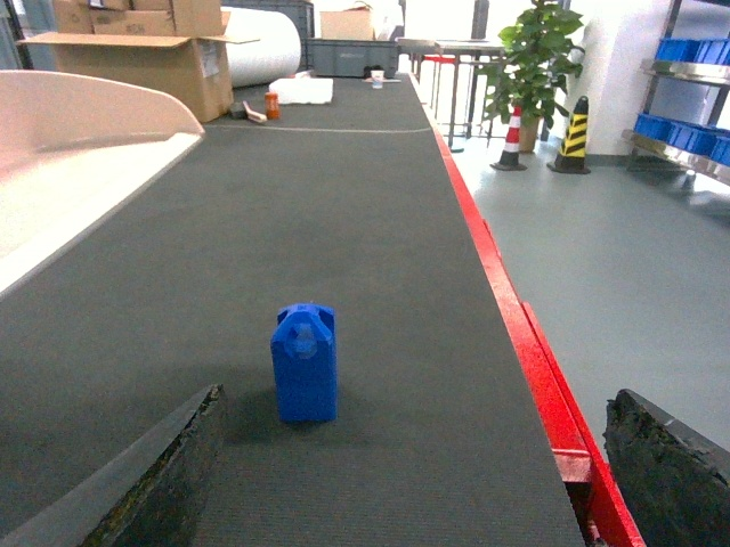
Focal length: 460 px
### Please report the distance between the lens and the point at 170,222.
Roughly 75 centimeters.

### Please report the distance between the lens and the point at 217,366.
Roughly 43 centimeters.

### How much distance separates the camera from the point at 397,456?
Roughly 34 centimeters.

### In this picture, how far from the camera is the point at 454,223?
Roughly 77 centimeters.

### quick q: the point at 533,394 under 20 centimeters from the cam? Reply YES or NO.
NO.

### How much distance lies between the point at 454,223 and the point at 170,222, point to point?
Roughly 47 centimeters.

